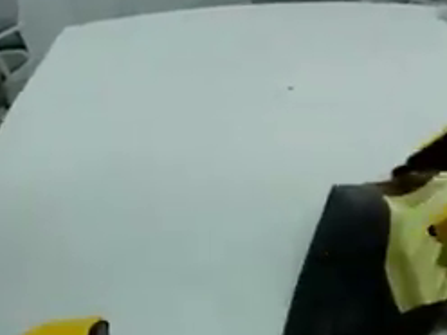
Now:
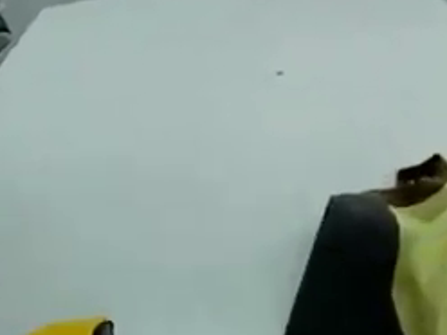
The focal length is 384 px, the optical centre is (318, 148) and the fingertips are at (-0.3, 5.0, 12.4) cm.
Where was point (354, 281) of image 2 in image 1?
[351, 258]
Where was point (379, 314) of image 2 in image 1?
[374, 284]
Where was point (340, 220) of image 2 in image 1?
[341, 207]
